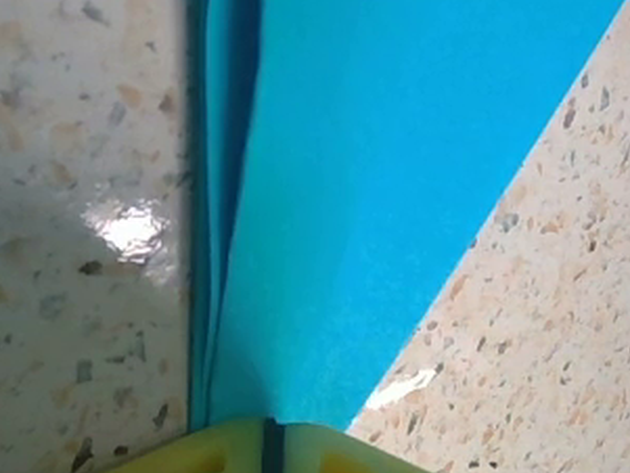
Question: Pick the farther one: the spot at 72,68 or the spot at 432,467.
Answer: the spot at 432,467

Question: Find the distance between the spot at 323,51 and the camera.
Answer: 8.2 cm

Question: Range to the spot at 388,363?
Answer: 10.6 cm

Question: In this picture, how far from the camera is the spot at 384,59?
Answer: 8.8 cm

